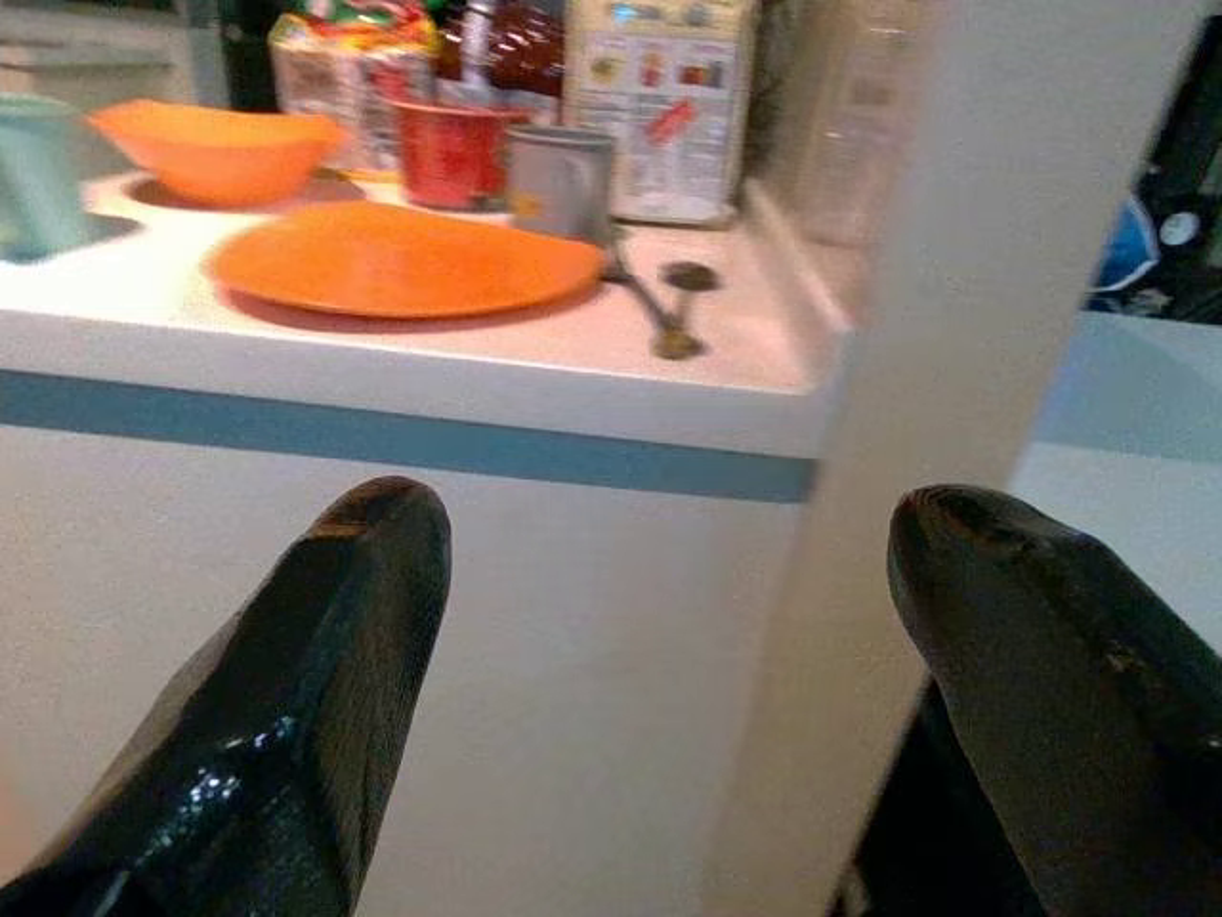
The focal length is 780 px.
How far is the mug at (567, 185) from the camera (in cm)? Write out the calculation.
Actual span ≈ 7.7 cm
Endpoints: (508, 183), (609, 187)
Span in pixels = √((609 − 508)² + (187 − 183)²) = 101 px
Depth = focal length × actual span ÷ span in pixels = 780 × 7.7 ÷ 101 = 59.5 cm
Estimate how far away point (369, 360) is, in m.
0.384
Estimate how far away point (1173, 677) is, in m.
0.061
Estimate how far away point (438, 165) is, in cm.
65.5
